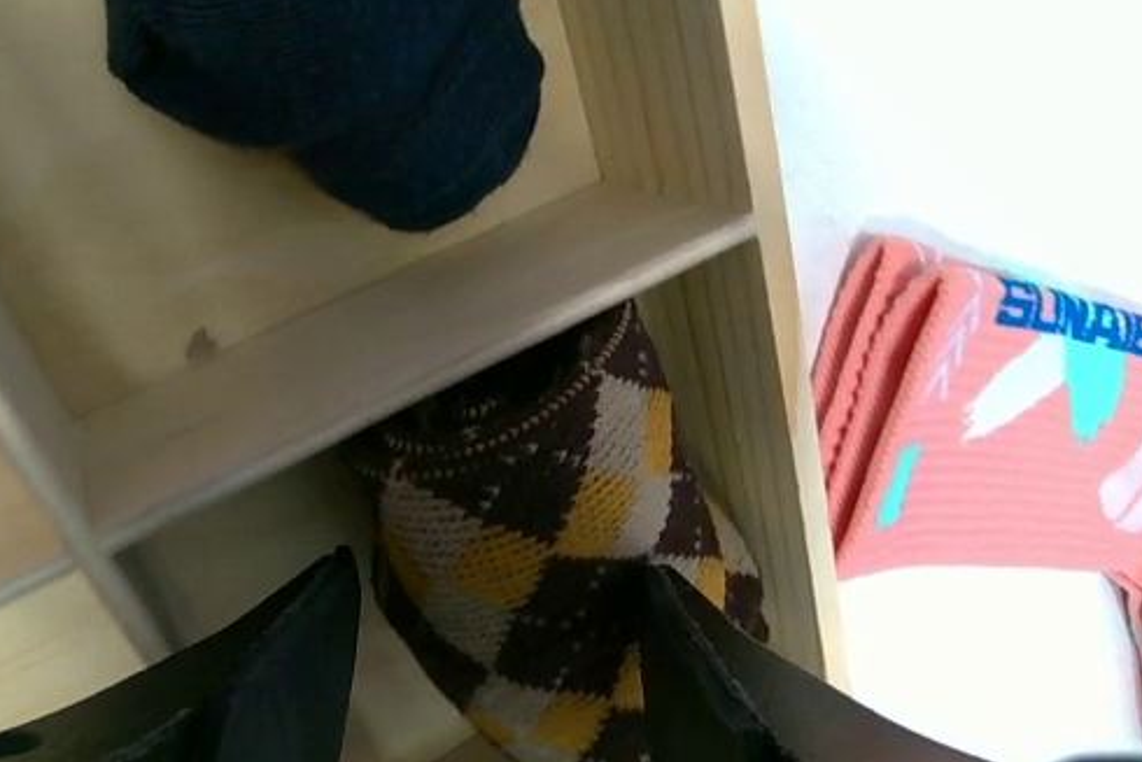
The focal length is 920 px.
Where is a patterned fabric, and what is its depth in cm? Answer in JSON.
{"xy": [530, 488], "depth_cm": 13.3}
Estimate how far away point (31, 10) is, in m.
0.125
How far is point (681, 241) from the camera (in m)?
0.139
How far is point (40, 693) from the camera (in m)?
0.162
